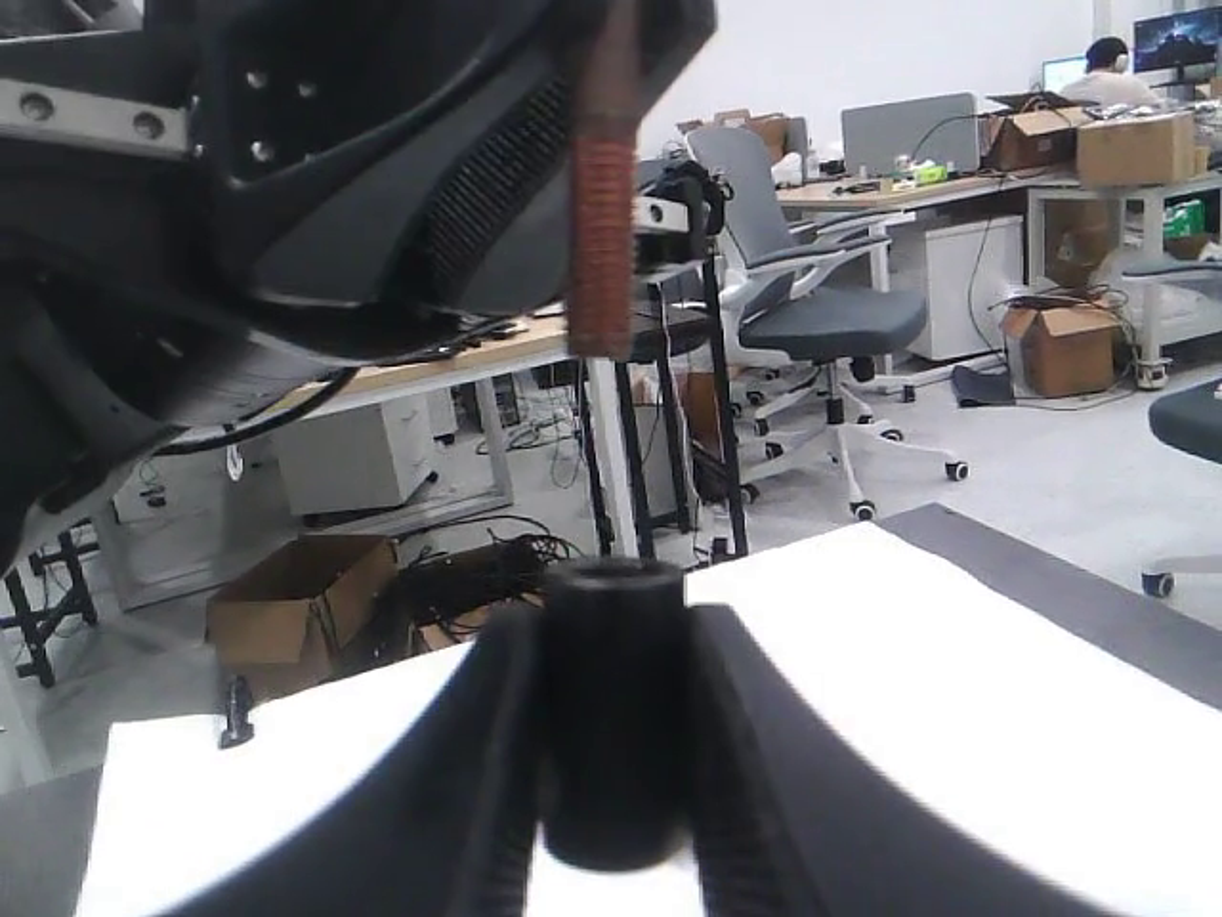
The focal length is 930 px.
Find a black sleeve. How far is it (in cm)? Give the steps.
Location: (613, 755)
Opposite edges: (612, 558), (617, 871)
Size in pixels = sqrt((617 - 612)^2 + (871 - 558)^2) = 313 px
True size ≈ 3.4 cm
Depth = focal length * true size / size in pixels = 930 * 3.4 / 313 = 10.1 cm
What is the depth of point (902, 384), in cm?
331.4
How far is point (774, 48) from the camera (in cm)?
439.9
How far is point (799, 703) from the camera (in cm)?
9.1
